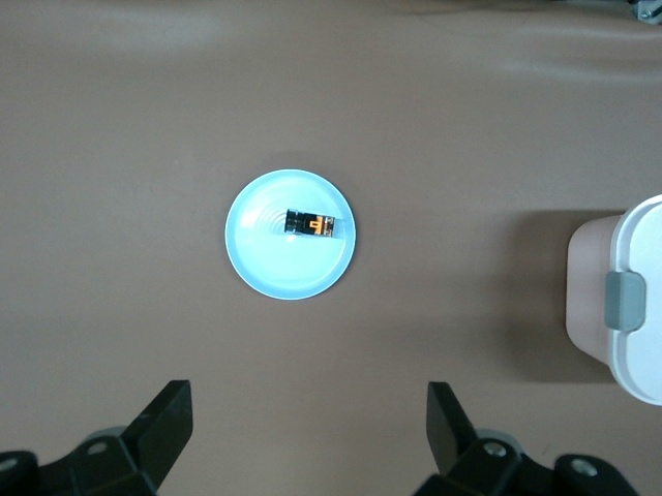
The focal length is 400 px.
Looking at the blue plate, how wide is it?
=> Approximately 7.3 in.
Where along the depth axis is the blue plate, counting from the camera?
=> Around 23.0 in.
